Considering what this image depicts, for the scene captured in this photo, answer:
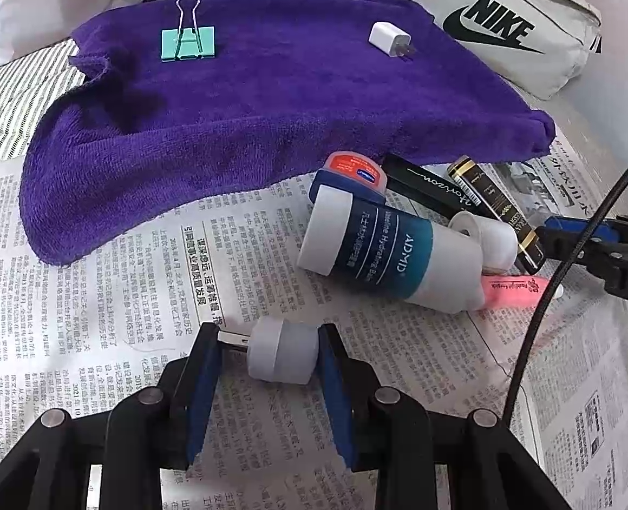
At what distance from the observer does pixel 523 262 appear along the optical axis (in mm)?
162

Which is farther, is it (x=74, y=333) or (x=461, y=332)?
(x=461, y=332)

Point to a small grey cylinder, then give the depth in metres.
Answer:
[281,355], 0.106 metres

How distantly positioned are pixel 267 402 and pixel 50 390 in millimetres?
88

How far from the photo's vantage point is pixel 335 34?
275 millimetres

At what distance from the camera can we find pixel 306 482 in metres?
0.099

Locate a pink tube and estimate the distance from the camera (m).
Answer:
(517, 292), 0.152 m

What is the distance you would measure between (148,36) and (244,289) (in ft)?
0.775

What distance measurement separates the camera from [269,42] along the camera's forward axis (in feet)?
0.792

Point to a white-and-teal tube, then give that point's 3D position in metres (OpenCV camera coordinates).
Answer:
(387, 255), at (0.028, 0.000, 0.123)

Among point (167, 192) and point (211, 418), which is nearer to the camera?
point (211, 418)

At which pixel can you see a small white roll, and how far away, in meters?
(487, 238), 0.146 meters

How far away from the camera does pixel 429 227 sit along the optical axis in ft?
0.422

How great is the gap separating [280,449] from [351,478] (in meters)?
0.029

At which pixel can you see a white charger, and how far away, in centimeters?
[388,38], 25.9 centimeters

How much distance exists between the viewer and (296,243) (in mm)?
153

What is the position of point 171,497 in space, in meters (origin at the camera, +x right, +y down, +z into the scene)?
(-0.046, 0.086, 0.085)

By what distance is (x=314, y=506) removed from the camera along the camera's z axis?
0.094 meters

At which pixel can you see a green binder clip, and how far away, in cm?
(188, 42), 20.2 cm

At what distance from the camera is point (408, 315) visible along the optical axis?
0.474 ft

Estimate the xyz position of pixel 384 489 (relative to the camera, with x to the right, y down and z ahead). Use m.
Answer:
(0.015, 0.045, 0.052)

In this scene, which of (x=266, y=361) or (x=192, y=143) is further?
(x=192, y=143)

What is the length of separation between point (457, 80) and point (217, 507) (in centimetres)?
36.6
